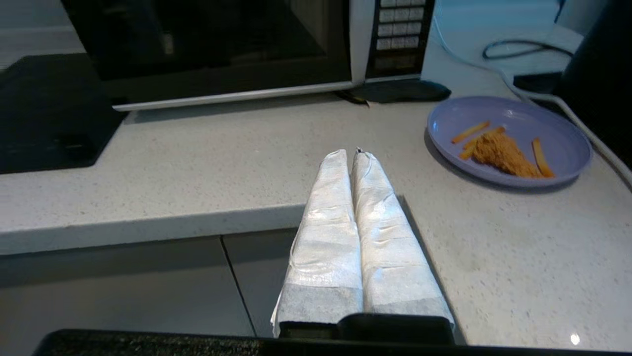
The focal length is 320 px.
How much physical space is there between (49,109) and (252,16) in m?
0.378

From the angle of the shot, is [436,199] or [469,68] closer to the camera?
[436,199]

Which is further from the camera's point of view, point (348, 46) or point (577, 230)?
point (348, 46)

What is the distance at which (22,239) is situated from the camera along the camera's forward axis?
0.341 meters

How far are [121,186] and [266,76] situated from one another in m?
0.248

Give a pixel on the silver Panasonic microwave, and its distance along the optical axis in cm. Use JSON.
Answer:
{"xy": [222, 44], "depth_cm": 43.9}

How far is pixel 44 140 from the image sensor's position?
45.2 cm

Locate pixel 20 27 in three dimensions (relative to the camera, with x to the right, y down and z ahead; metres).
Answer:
(-0.633, -0.325, 0.678)

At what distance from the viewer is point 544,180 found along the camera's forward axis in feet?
1.138

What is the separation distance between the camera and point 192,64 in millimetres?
449

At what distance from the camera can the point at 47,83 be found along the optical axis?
1.948 feet

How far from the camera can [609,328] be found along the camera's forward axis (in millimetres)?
250

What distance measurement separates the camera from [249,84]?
1.577ft

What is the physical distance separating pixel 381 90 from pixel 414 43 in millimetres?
85

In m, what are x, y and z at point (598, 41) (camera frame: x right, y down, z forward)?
(0.432, -0.211, 0.481)

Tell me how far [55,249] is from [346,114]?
0.413 m

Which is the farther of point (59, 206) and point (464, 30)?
point (464, 30)

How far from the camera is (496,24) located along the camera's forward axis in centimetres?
84.3
